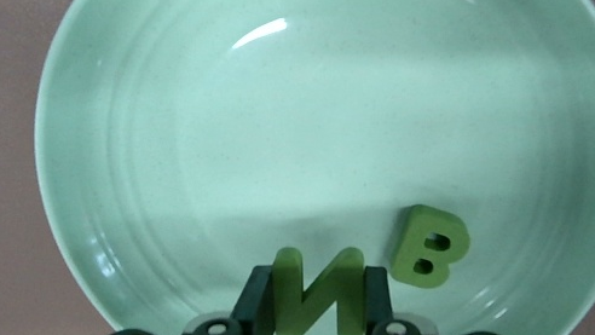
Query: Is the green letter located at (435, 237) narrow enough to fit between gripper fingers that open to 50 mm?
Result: Yes.
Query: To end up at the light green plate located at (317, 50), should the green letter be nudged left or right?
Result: Left.
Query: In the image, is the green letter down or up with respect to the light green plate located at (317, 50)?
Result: Down.
